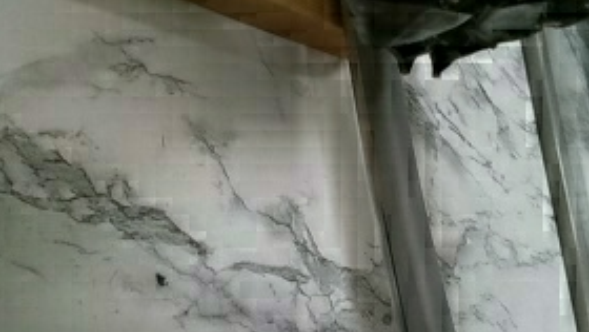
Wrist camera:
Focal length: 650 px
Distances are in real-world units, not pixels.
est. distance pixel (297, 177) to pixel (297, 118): 2.2 cm
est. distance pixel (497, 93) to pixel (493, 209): 5.7 cm
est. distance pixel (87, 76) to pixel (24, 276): 6.2 cm
